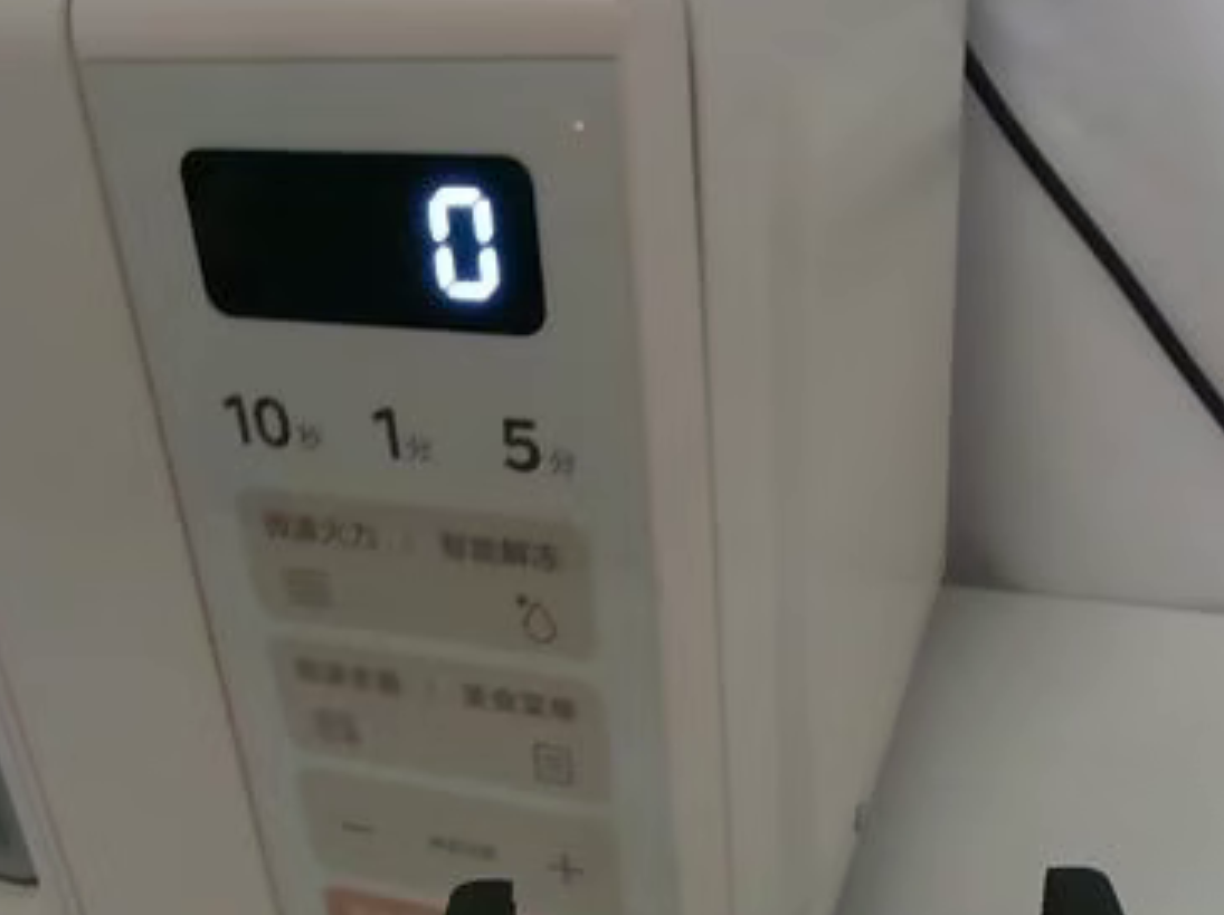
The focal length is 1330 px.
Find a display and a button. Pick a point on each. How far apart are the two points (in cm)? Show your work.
Display: at (310, 236), depth ≈ 17.4 cm
Button: at (417, 571), depth ≈ 19.4 cm
Difference across the image ≈ 4.7 cm
Depth difference = 19.4 − 17.4 = 2.0 cm
Straight-line distance = √(difference across the image² + depth difference²) = √(4.7² + 2.0²) = 5.1 cm
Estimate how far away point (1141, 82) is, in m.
0.406
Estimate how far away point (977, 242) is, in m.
0.449
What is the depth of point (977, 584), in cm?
51.0
